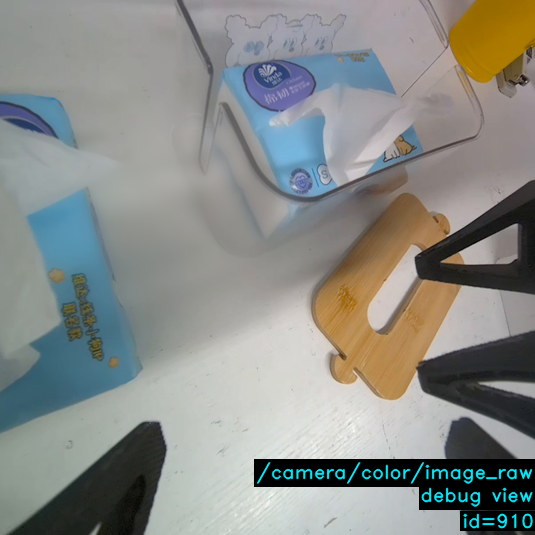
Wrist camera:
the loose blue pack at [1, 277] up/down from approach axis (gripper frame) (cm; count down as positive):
-5
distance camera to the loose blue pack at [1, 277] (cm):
8
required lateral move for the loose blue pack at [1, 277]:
left
